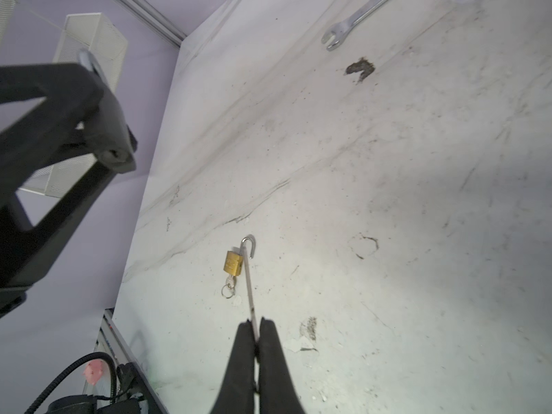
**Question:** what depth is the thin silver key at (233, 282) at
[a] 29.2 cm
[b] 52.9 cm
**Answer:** a

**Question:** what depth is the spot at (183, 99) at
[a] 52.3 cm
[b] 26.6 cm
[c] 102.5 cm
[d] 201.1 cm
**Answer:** a

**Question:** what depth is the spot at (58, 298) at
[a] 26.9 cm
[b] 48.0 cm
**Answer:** b

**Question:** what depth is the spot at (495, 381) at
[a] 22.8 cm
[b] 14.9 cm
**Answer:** b

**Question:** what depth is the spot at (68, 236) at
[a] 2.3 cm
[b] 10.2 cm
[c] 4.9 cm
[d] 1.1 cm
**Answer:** b

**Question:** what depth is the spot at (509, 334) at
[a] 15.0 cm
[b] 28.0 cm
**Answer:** a

